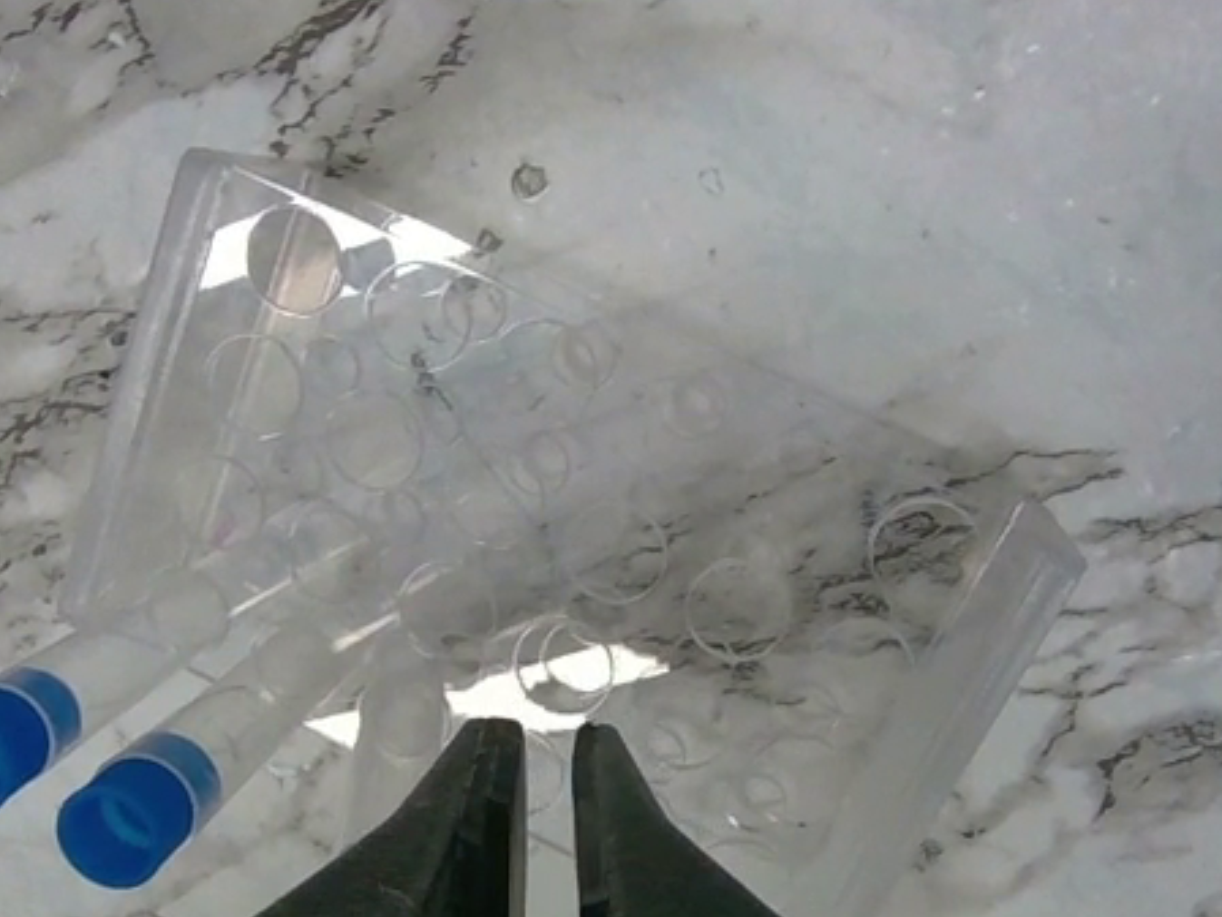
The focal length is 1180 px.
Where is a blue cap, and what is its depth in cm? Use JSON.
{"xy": [129, 820], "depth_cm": 12.9}
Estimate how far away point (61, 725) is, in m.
0.137
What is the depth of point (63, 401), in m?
0.212
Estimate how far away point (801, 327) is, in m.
0.184
